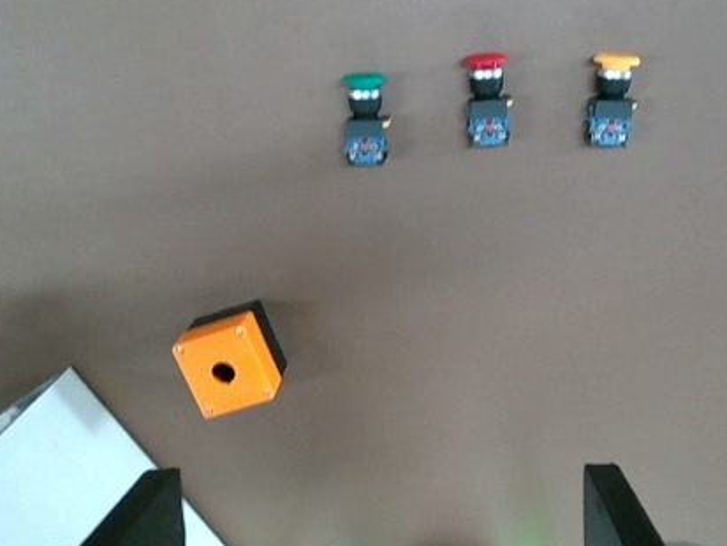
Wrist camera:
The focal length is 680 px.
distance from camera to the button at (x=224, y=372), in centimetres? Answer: 65.8 centimetres from the camera.
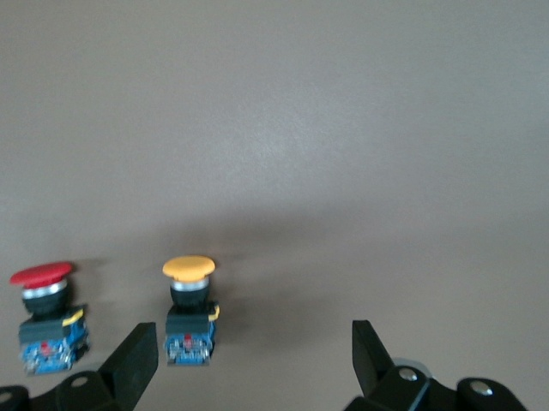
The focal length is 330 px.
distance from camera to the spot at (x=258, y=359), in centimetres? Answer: 28.1 centimetres from the camera.
